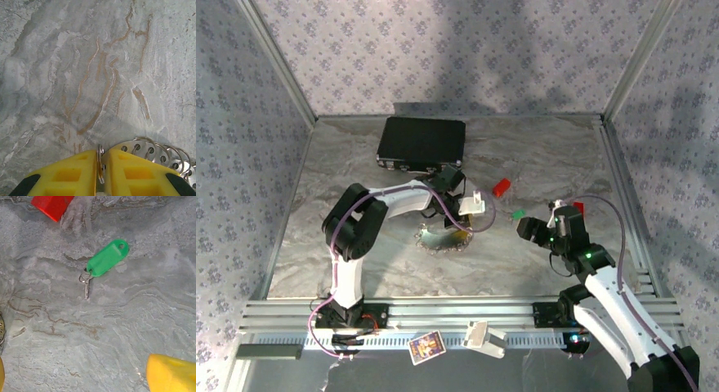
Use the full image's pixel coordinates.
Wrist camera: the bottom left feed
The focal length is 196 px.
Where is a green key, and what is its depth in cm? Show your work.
Pixel: (106, 261)
Edge pixels: (89, 272), (126, 242)
Span in the image = sqrt((126 - 89)^2 + (272 - 242)^2) = 48 px
True span: about 4.8 cm
Depth = focal length * true span / span in the image = 196 * 4.8 / 48 = 19.6 cm
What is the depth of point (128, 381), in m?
0.172
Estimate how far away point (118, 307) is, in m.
0.189
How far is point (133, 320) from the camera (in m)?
0.180
